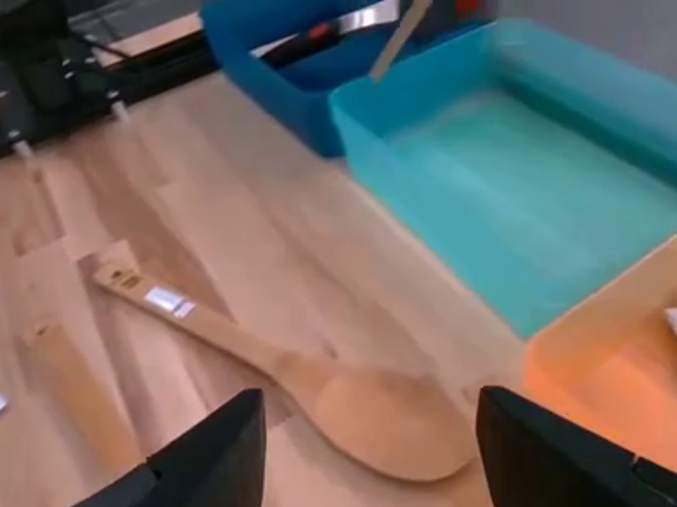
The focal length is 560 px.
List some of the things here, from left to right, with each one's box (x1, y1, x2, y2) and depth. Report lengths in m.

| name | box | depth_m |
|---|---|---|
| wooden stick | [26, 322, 145, 474] | 0.338 |
| wooden spoon | [95, 263, 474, 483] | 0.309 |
| wooden stick | [95, 263, 293, 377] | 0.398 |
| blue plastic bin | [201, 0, 393, 157] | 0.446 |

